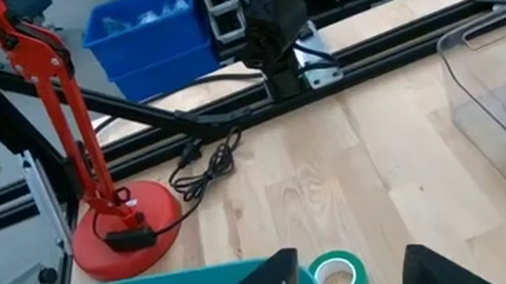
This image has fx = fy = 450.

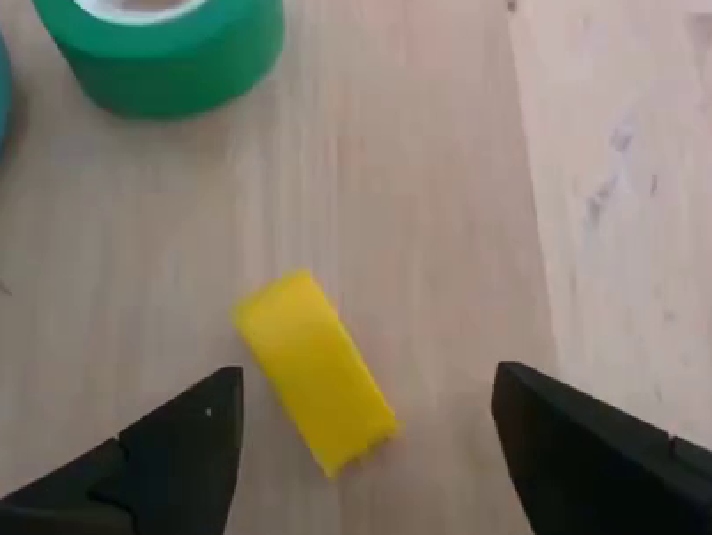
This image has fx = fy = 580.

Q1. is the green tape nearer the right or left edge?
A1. Left.

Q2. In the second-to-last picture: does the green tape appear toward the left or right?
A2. Right.

